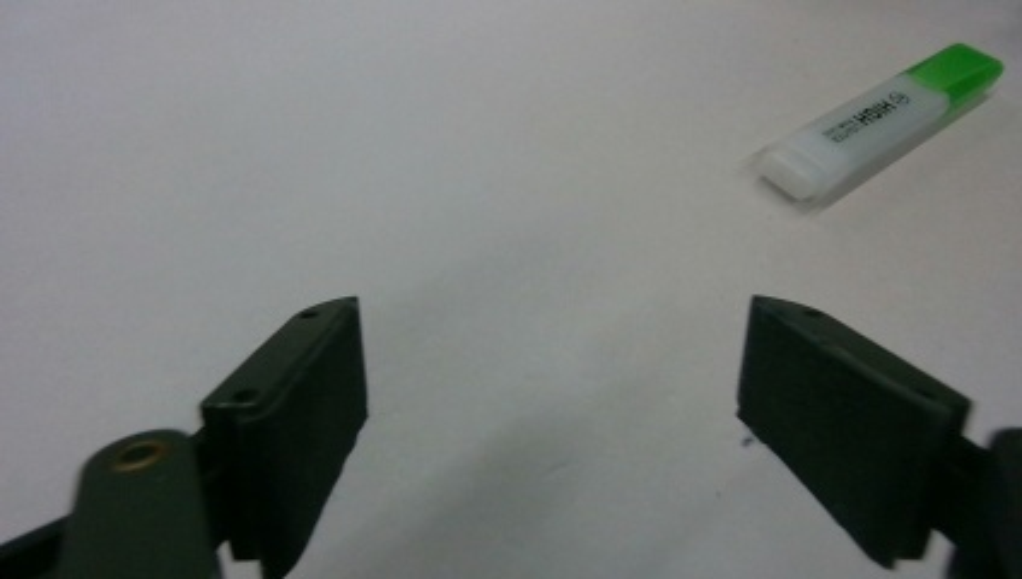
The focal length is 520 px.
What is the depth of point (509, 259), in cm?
17.3
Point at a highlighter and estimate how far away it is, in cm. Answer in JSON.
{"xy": [880, 121], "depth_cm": 19.0}
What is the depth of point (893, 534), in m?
0.068
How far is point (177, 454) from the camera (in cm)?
6.1
